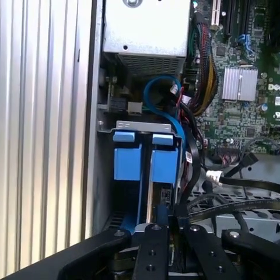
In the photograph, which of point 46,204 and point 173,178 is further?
point 46,204

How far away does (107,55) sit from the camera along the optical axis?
0.589 ft

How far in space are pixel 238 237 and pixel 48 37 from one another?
0.36 metres

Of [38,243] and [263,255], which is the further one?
[38,243]

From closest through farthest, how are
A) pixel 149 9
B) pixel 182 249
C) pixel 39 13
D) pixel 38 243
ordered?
1. pixel 182 249
2. pixel 149 9
3. pixel 39 13
4. pixel 38 243

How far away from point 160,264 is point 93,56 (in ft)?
0.47

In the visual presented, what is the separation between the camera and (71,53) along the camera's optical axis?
0.34m

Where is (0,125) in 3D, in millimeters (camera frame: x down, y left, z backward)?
(-22, 209, -355)

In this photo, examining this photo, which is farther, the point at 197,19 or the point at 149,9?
the point at 197,19

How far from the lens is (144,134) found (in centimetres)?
19.0

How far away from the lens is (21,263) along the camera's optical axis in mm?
367

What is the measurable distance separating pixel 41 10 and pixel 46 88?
111 millimetres

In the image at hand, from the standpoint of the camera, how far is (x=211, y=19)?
0.29m

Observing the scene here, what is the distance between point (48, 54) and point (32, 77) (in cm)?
4.1

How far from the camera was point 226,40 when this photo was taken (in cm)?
30.0

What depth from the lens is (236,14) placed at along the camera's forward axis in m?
0.30

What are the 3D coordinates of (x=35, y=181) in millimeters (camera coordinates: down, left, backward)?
(63, 158, -356)

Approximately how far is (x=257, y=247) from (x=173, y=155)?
0.10m

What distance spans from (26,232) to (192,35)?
366 millimetres

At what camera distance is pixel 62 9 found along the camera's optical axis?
33.7 cm

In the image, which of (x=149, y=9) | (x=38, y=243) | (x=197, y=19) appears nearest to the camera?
(x=149, y=9)

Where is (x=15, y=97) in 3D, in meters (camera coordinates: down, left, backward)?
(-0.064, 0.184, -0.350)

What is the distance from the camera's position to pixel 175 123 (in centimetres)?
22.8
